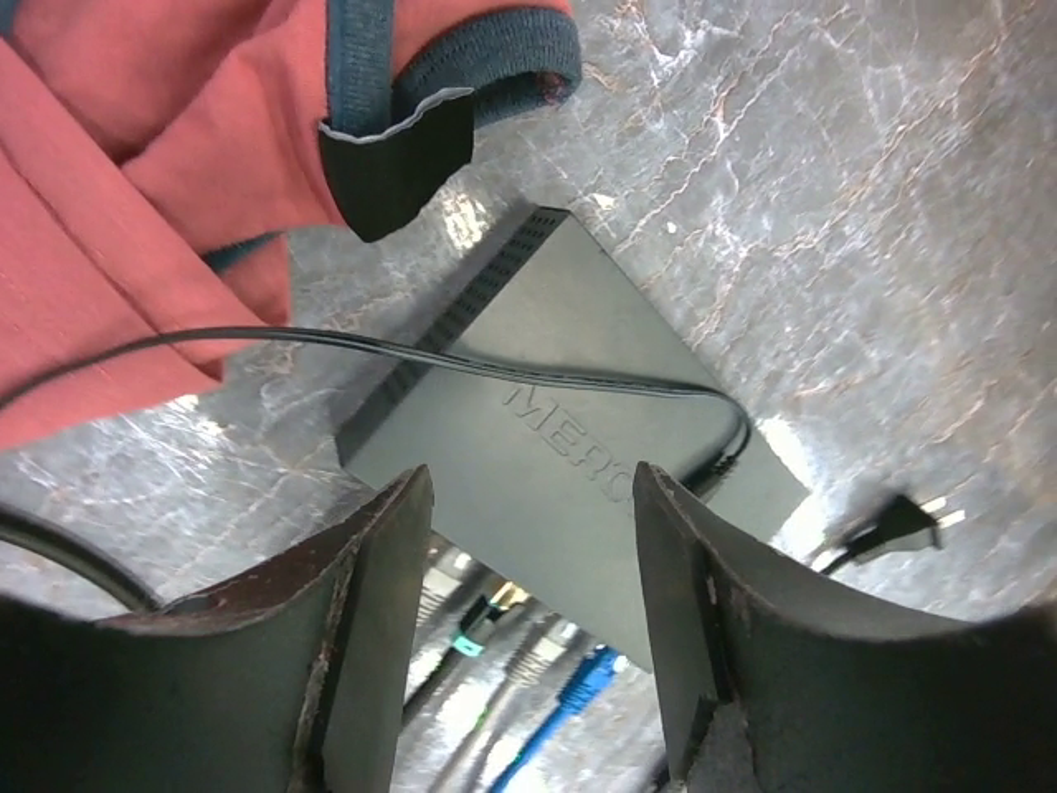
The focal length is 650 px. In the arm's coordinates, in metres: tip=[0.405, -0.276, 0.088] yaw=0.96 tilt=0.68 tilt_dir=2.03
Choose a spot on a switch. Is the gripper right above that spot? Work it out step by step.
Switch: pixel (545, 397)
Where the gripper would land: (469, 414)
Error right in the picture ≈ 0.025 m
Error up in the picture ≈ 0.002 m
Picture right, in the arm's axes = (cos(yaw), sin(yaw)) = (cos(0.96), sin(0.96)) = (0.574, 0.819)
Picture up, in the arm's axes = (-sin(yaw), cos(yaw)) = (-0.819, 0.574)
Move = error right × picture right + error up × picture up = 0.025 × (0.574, 0.819) + 0.002 × (-0.819, 0.574) = (0.013, 0.022) m
Target = tip + move = (0.405, -0.276) + (0.013, 0.022) = (0.418, -0.254) m
Length of the move = √(0.013² + 0.022²) = 0.026 m
Lined up (within 0.02 m)? 0.026 ≥ 0.02, so no
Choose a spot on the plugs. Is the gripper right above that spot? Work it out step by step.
Plugs: pixel (481, 620)
Where the gripper would land: (469, 414)
Error right in the picture ≈ 0.006 m
Error up in the picture ≈ -0.085 m
Picture right, in the arm's axes = (cos(yaw), sin(yaw)) = (cos(0.96), sin(0.96)) = (0.574, 0.819)
Picture up, in the arm's axes = (-sin(yaw), cos(yaw)) = (-0.819, 0.574)
Move = error right × picture right + error up × picture up = 0.006 × (0.574, 0.819) + (-0.085) × (-0.819, 0.574) = (0.073, -0.044) m
Target = tip + move = (0.405, -0.276) + (0.073, -0.044) = (0.478, -0.320) m
Length of the move = √(0.073² + (-0.044)²) = 0.085 m
Lined up (within 0.02 m)? 0.085 ≥ 0.02, so no
